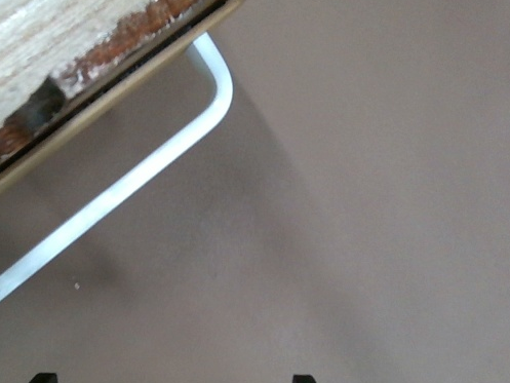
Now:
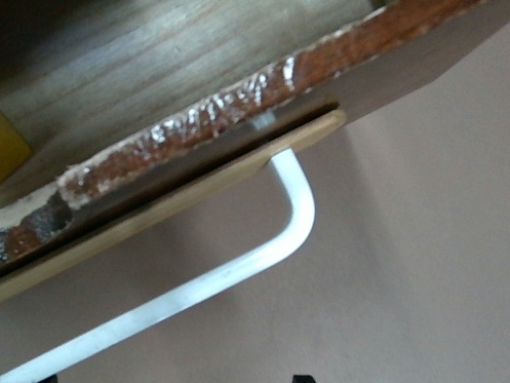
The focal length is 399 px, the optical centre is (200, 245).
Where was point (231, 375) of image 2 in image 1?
[93, 169]
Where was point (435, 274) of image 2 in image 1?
[253, 43]
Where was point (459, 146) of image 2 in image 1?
out of view
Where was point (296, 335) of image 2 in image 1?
[145, 119]
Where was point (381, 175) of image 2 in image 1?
out of view
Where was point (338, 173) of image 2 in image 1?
out of view
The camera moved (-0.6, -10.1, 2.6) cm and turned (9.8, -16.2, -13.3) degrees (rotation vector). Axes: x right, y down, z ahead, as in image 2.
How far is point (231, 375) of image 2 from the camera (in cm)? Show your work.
In image 1: (93, 169)
Lens distortion: small
Corrected for the turn = (93, 169) rotated by (-9.8, 16.2, 13.3) degrees = (220, 231)
Shift in y = 231 − 375 = -144 px
Pixels from centre = 231 − 245 = -14 px
Depth = (focal length × move down − pixels from centre × move ahead) / shift = (399 × (-10.1) − (-14) × 2.6) / (-144) = (-4029.9 − (-36.4)) / (-144) = -3993.5 / (-144) = 27.7 cm
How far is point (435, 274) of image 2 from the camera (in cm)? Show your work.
In image 1: (253, 43)
Lens distortion: small
Corrected for the turn = (253, 43) rotated by (-9.8, 16.2, 13.3) degrees = (407, 139)
Shift in y = 139 − 274 = -135 px
Pixels from centre = 139 − 245 = -106 px
Depth = (focal length × move down − pixels from centre × move ahead) / shift = (399 × (-10.1) − (-106) × 2.6) / (-135) = (-4029.9 − (-275.6)) / (-135) = -3754.3 / (-135) = 27.8 cm
